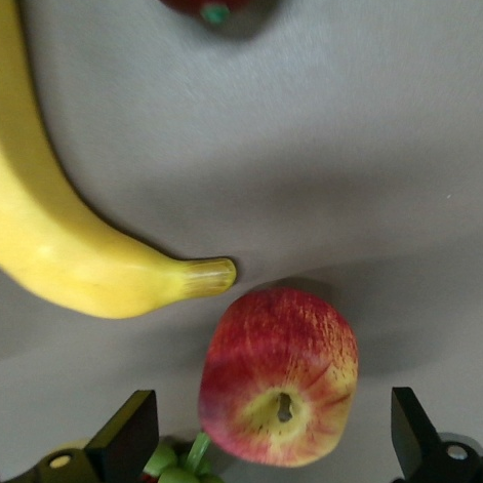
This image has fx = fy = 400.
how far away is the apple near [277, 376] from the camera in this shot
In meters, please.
~0.147 meters.

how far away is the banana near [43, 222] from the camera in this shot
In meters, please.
~0.156 meters.

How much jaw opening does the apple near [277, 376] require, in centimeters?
~6.0 centimeters.

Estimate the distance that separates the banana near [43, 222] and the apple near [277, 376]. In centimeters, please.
~11.0 centimeters.

